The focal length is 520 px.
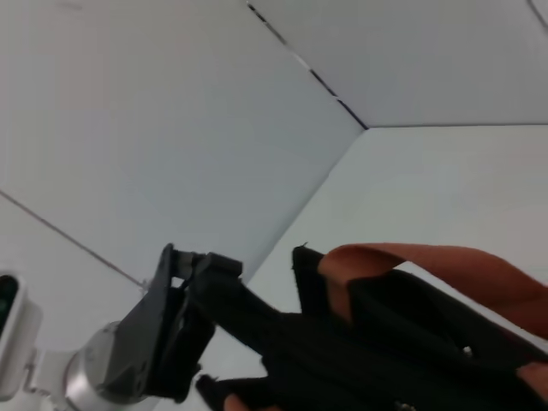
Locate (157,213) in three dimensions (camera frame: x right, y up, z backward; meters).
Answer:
(-0.171, -0.010, -0.724)

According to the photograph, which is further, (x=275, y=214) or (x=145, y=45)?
(x=275, y=214)

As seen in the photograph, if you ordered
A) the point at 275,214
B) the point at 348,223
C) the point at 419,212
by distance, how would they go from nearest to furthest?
1. the point at 419,212
2. the point at 348,223
3. the point at 275,214

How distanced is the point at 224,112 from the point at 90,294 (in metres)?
0.31

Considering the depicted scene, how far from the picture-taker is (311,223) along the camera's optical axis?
2.477ft

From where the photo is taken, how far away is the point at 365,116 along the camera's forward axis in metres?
0.79

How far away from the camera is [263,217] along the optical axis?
0.80 meters

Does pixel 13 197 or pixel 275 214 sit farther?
pixel 275 214

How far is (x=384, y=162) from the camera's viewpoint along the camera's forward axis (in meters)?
0.71

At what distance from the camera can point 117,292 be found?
0.71 metres

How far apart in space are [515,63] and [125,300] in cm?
55.7

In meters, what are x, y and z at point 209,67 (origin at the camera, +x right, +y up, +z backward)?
(-0.099, 0.195, -0.728)

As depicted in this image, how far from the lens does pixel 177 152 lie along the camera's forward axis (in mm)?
726

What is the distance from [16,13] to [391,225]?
50.8 cm

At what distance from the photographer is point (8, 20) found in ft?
2.02

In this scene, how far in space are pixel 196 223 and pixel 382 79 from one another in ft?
1.07

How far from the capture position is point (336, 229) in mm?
689

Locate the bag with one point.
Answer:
[412, 343]
